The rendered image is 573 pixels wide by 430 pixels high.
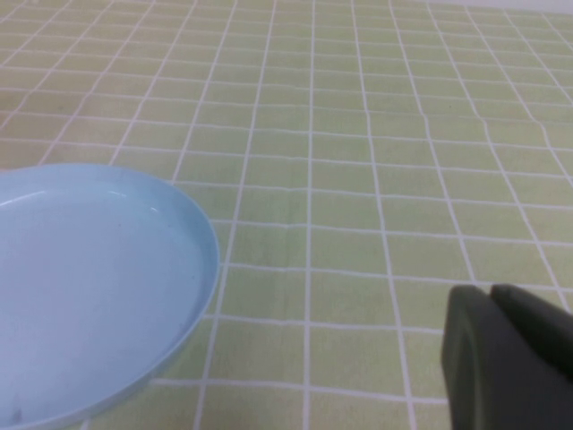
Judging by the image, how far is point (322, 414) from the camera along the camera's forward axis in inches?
10.37

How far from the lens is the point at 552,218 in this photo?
1.294ft

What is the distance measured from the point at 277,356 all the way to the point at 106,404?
8.7 cm

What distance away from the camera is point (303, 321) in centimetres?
30.8

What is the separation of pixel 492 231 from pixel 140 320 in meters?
0.24

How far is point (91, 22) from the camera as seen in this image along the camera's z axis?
0.65m

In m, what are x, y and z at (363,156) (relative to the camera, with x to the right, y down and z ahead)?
(0.064, -0.058, 0.448)

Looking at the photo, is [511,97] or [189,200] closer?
[189,200]

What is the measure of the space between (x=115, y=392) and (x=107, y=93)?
342 mm

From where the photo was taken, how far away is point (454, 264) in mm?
351

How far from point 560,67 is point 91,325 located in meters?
0.57

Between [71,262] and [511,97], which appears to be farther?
[511,97]

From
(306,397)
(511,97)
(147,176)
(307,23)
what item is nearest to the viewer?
(306,397)

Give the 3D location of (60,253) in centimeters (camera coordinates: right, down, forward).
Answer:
(-13.8, 1.7, 33.6)

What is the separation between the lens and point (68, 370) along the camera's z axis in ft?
0.90

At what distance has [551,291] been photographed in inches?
13.23

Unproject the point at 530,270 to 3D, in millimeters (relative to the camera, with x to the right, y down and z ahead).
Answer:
(157, 28, 350)

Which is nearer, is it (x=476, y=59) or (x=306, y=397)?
(x=306, y=397)

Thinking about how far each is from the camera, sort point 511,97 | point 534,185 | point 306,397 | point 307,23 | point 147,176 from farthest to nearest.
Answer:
point 307,23 > point 511,97 > point 534,185 > point 147,176 > point 306,397

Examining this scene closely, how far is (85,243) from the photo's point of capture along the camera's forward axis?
0.34 metres

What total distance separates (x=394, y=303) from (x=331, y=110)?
242mm

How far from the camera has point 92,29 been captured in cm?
63.5

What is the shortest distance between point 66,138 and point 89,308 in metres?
0.20
